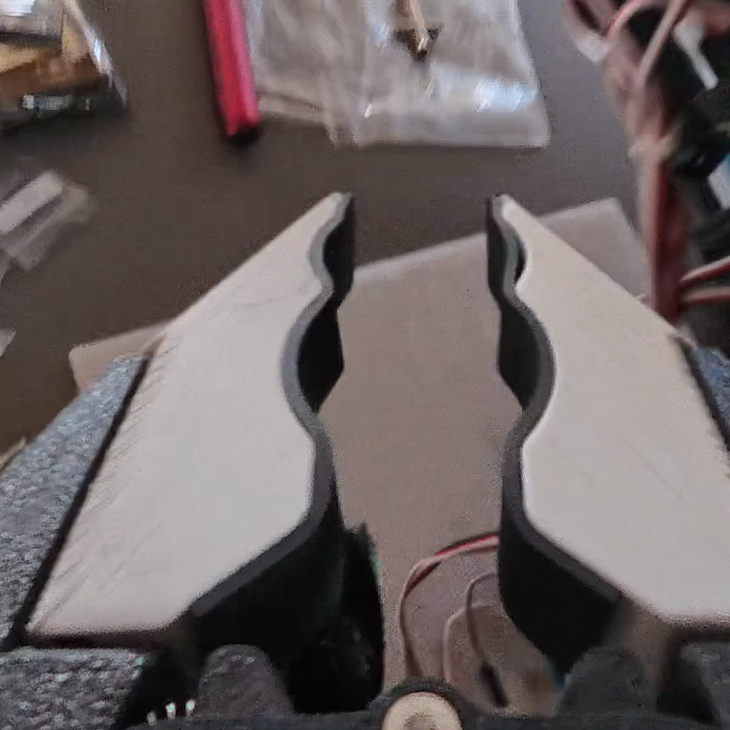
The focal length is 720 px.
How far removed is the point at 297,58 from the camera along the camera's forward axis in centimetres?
36.5

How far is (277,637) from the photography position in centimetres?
7.6

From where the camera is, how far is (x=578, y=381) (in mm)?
88

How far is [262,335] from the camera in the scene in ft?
0.322

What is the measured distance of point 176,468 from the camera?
0.081 meters

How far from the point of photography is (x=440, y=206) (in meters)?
0.355
